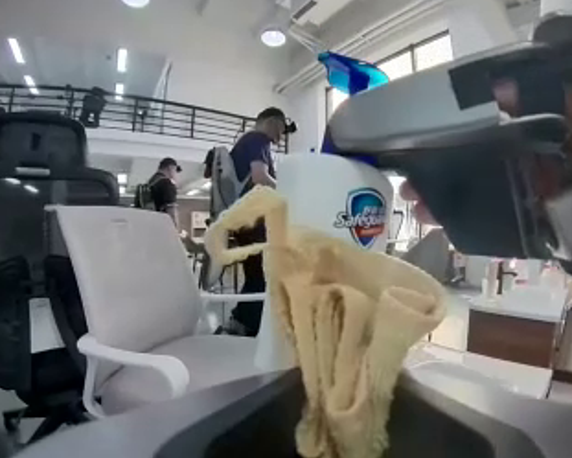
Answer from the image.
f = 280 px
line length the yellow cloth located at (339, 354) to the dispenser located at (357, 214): 2.4in.
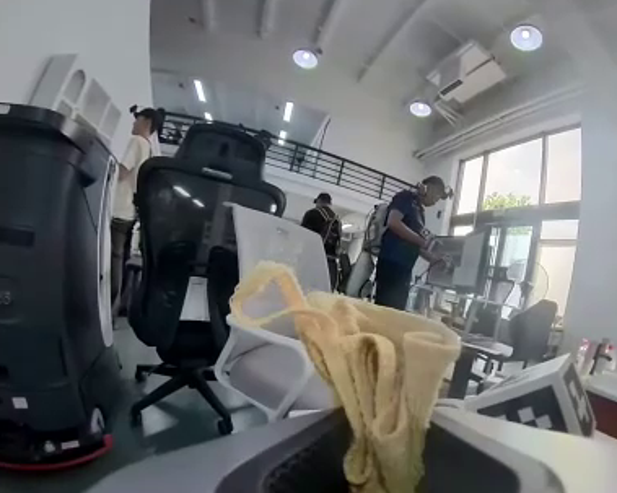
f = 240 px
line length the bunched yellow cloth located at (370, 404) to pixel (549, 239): 194.5in.
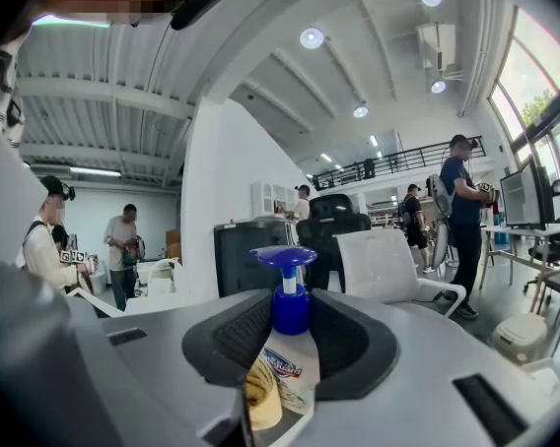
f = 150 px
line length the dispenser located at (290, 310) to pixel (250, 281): 41.4in.
